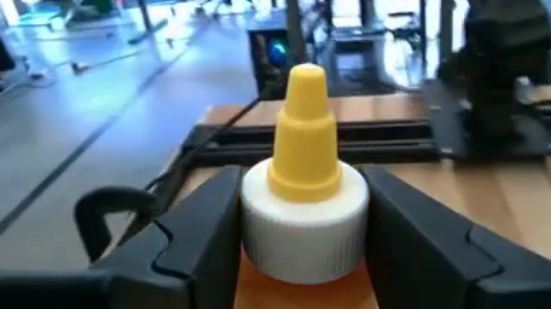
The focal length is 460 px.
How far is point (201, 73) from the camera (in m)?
3.251
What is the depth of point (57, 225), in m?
1.890
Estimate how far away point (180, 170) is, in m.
0.568
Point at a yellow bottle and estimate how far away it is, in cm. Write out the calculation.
Pixel: (305, 308)
Edges: (244, 212), (365, 212)
Apparent size = 365 - 244 = 121 px
True size ≈ 2.4 cm
Distance = focal length * true size / apparent size = 460 * 2.4 / 121 = 9.1 cm
